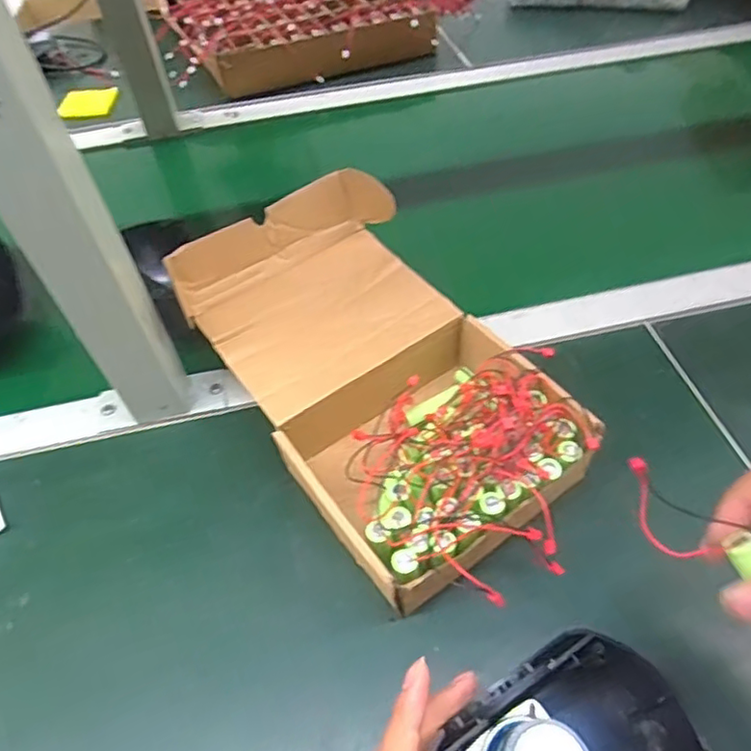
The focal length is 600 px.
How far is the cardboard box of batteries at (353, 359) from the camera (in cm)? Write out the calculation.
Edges: (270, 203), (522, 529)
Real size ≈ 28.9 cm
Size in the image = sqrt((522 - 270)^2 + (529 - 203)^2) = 412 px
Depth = focal length * real size / size in the image = 600 * 28.9 / 412 = 42.1 cm
